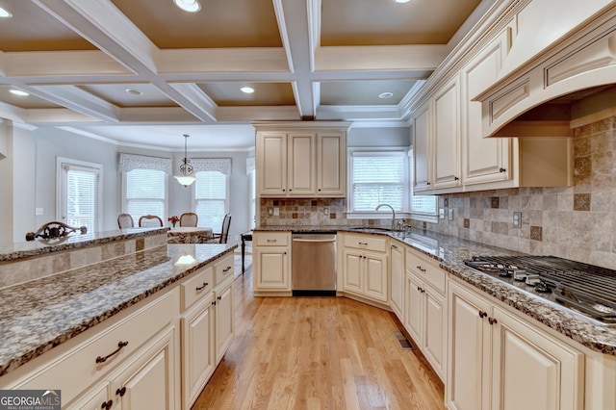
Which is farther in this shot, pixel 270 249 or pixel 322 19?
pixel 270 249

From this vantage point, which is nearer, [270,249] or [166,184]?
[270,249]

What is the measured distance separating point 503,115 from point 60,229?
2.62m

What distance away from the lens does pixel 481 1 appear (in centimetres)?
196

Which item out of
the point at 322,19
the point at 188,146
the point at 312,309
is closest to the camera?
the point at 322,19

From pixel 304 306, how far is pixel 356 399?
1639mm

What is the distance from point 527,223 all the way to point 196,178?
6.63 metres

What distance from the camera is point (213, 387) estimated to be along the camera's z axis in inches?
74.8

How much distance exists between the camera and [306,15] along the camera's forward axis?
184 centimetres

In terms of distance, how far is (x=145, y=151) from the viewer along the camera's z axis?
6582mm

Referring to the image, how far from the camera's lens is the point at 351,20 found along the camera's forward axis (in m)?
2.17

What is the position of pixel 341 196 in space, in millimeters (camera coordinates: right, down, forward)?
(468, -115, 3930)

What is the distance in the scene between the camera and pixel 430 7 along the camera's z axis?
6.63ft

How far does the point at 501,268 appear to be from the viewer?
4.56 ft

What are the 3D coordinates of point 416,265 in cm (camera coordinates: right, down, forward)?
(89, 49, 228)

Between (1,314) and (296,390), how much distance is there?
1607 mm

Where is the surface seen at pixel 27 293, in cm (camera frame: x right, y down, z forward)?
(-112, 35, 112)

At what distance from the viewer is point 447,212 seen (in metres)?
2.93

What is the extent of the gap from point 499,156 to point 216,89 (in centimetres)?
309

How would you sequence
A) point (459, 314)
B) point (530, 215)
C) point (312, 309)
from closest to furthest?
point (459, 314) → point (530, 215) → point (312, 309)

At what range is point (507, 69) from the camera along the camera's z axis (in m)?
1.22

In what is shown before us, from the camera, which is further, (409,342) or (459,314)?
(409,342)

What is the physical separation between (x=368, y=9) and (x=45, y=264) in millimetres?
2524
